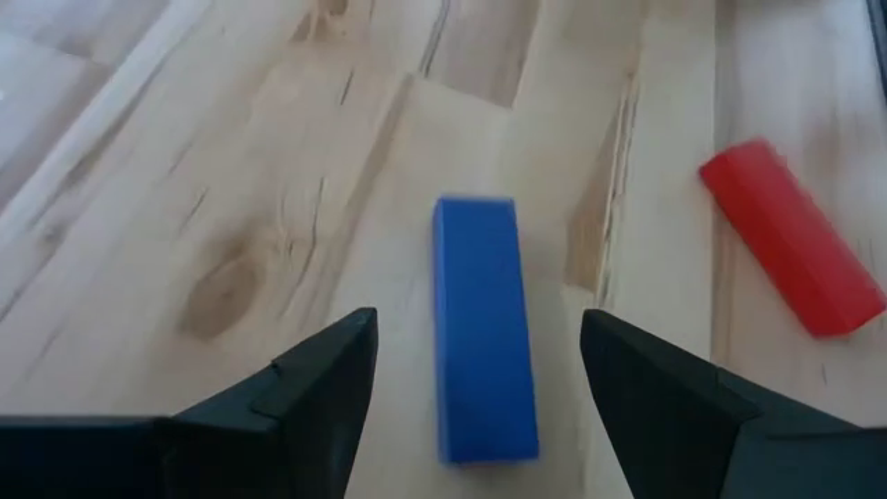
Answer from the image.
Do you disagree or agree: the gripper isn't to the right of the red bar in the wrist camera image.
=> Agree
Wiping the photo from its right edge toward its left edge, which gets reached sooner, the blue block seen at (488, 434) or the red bar?
=> The red bar
